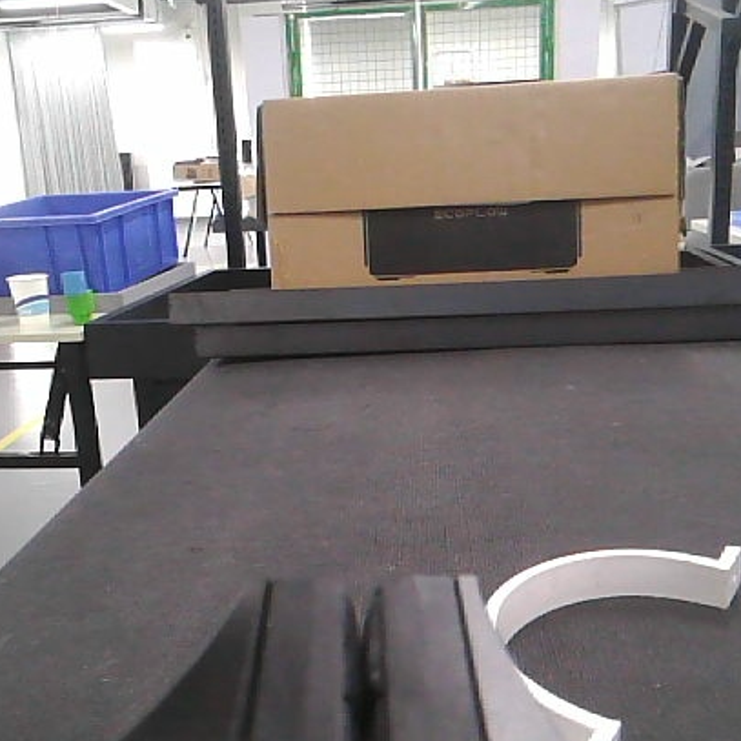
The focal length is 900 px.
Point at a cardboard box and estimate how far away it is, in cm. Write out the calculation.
Position in the image: (505, 182)
Edge pixels: (265, 191), (680, 173)
Span in the image = sqrt((680 - 265)^2 + (191 - 173)^2) = 415 px
True span ≈ 45.6 cm
Distance = focal length * true span / span in the image = 900 * 45.6 / 415 = 98.9 cm
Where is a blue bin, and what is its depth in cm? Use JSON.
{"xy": [117, 237], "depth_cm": 167.1}
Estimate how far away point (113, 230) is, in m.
1.66
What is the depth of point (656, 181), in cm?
97.7
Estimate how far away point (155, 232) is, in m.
1.84
